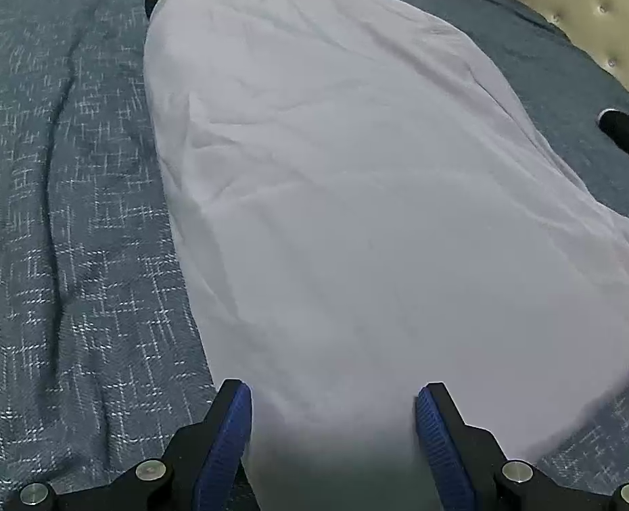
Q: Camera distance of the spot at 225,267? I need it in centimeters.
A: 14.4
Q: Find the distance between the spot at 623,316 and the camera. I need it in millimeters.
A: 172
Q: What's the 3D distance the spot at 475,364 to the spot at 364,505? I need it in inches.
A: 2.6
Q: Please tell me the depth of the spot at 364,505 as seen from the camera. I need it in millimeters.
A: 116
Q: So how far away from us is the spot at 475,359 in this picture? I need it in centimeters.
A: 14.4
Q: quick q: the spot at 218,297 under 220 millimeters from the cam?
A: yes
